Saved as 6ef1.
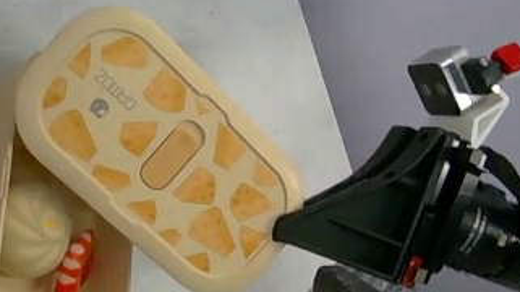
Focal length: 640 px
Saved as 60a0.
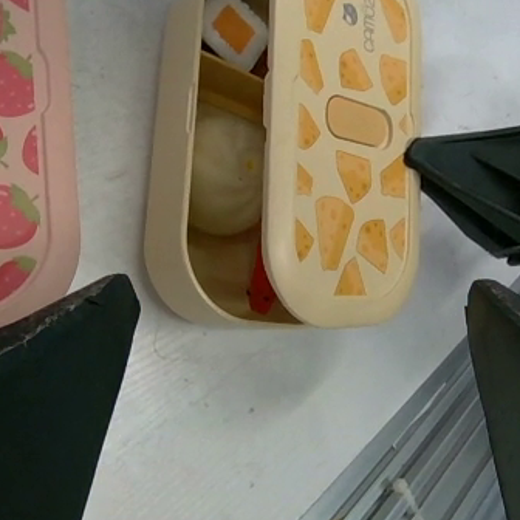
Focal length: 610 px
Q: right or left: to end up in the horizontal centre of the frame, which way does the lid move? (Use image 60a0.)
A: left
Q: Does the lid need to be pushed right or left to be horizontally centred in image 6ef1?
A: right
